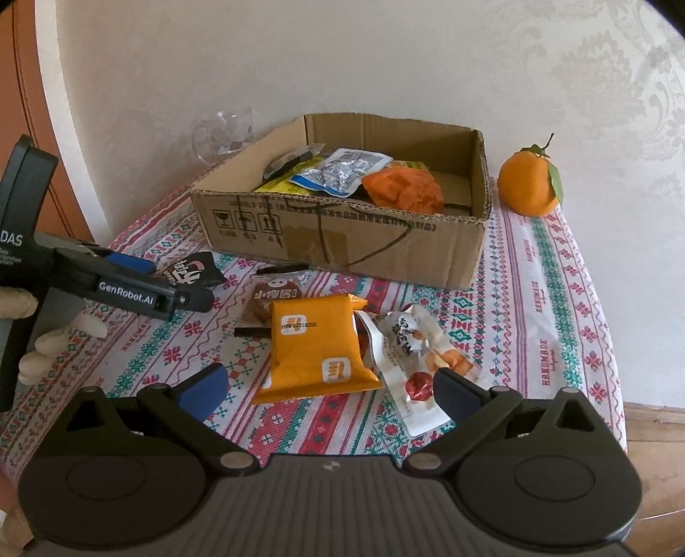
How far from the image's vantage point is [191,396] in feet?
0.313

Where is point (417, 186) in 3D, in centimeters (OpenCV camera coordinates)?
(8.3, -10.2, 28.5)

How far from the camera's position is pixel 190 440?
0.061 meters

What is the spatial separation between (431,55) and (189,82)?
1.370 ft

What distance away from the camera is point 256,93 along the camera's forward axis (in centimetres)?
43.4

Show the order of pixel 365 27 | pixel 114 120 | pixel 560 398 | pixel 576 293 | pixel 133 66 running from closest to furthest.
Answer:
pixel 560 398 < pixel 576 293 < pixel 365 27 < pixel 133 66 < pixel 114 120

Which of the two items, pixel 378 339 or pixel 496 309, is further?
pixel 496 309

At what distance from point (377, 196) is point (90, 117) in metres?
0.805

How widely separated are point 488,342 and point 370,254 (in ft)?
0.359

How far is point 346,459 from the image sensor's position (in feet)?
0.190

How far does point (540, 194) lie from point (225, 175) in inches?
13.91

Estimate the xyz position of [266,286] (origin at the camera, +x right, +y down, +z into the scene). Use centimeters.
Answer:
(-5.2, -0.6, 25.6)

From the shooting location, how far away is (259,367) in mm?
206

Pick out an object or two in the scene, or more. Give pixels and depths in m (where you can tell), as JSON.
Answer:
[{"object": "glass cup", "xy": [227, 132]}, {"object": "brown packet", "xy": [273, 295]}, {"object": "black snack packet", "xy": [193, 270], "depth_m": 0.264}, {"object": "clear packet", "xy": [419, 354]}, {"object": "orange fruit", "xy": [531, 179], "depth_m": 0.298}, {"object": "orange packet", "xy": [316, 346], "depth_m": 0.184}]

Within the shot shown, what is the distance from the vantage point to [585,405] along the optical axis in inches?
2.55

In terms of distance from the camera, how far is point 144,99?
49.3cm

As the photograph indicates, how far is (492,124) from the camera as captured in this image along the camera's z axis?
1.150 ft

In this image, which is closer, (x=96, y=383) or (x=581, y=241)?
(x=96, y=383)
